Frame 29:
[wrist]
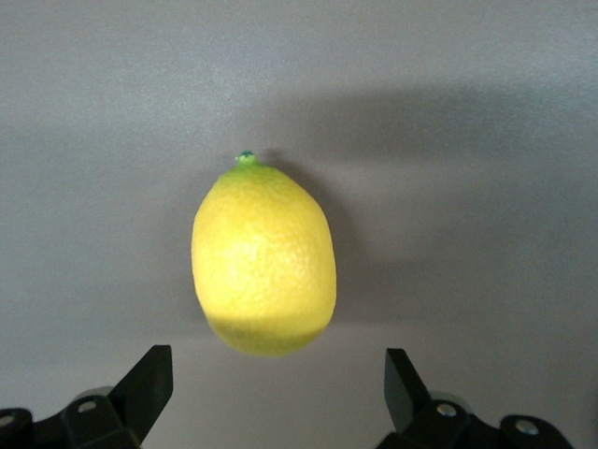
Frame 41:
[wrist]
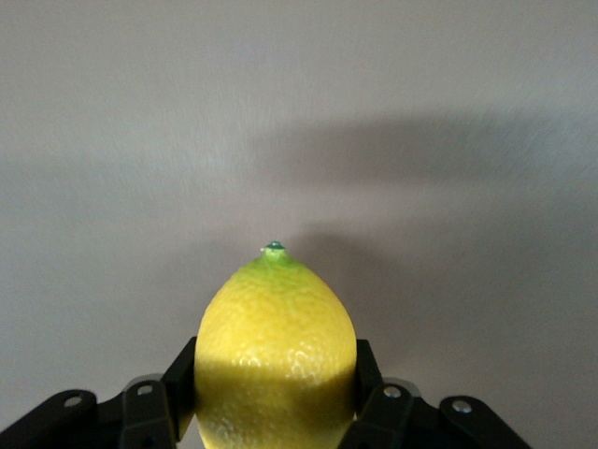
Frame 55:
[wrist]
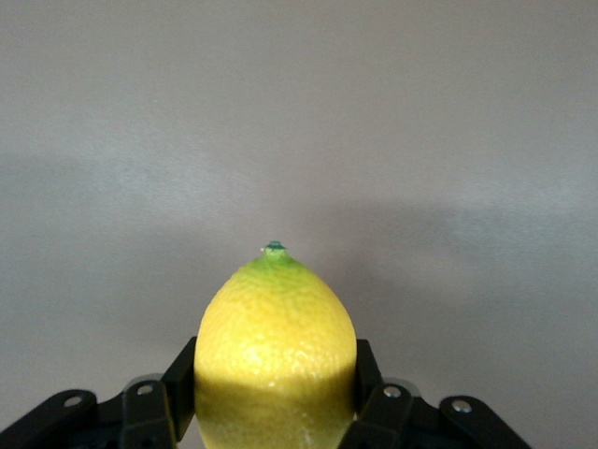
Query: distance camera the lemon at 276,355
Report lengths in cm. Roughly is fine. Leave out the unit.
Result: 12
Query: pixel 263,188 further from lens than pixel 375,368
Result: yes
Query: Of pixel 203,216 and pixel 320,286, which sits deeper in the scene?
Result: pixel 203,216
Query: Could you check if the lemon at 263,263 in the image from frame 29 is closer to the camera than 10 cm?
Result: no
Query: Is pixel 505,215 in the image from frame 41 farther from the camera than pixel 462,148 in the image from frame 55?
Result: no
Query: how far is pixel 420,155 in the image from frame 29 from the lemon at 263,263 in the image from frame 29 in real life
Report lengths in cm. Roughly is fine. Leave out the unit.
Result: 10
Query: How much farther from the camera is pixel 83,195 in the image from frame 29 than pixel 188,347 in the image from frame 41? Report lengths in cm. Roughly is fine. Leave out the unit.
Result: 4
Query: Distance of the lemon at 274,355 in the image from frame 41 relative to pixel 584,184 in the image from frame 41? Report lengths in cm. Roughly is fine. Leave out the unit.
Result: 16
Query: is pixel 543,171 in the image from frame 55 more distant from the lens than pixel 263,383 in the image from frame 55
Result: yes
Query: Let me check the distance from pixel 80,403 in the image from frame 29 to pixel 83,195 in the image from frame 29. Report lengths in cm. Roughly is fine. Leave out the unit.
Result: 12
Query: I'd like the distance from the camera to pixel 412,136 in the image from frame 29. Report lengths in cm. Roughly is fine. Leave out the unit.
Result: 17
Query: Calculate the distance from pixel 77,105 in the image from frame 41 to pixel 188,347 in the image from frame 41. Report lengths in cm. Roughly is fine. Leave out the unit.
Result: 13
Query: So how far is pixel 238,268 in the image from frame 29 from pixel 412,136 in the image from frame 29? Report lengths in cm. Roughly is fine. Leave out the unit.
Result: 10
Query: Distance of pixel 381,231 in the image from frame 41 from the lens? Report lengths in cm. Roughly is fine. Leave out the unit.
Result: 18
